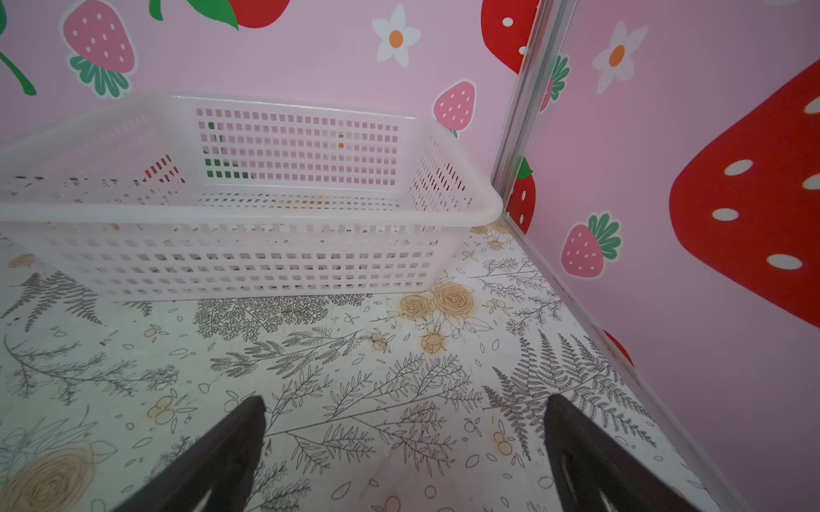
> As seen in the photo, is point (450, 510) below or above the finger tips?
In the photo, point (450, 510) is below the finger tips.
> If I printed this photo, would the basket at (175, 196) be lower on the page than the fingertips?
No.
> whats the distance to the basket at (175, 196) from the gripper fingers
The basket sits 377 millimetres from the gripper's fingertips.
